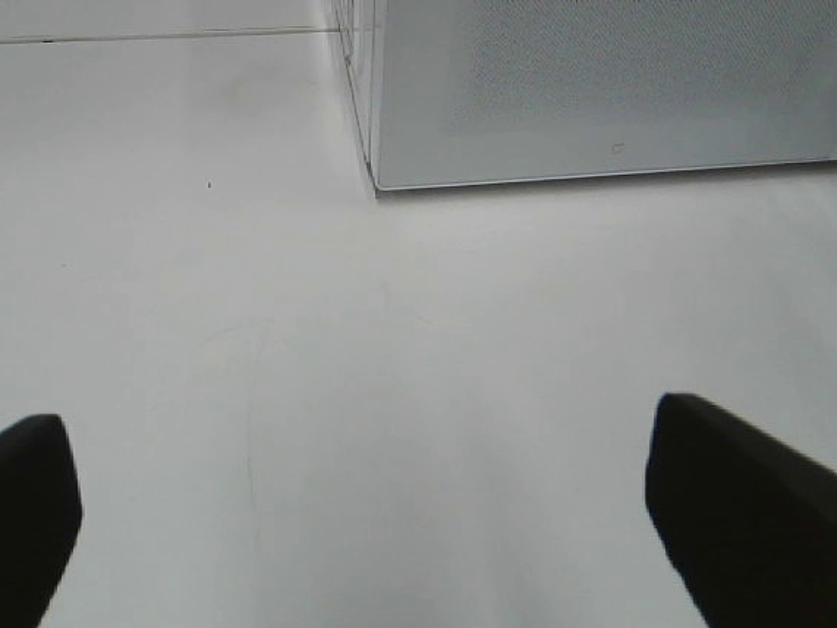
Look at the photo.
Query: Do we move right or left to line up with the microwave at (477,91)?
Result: right
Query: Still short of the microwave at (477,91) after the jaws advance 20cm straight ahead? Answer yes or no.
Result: yes
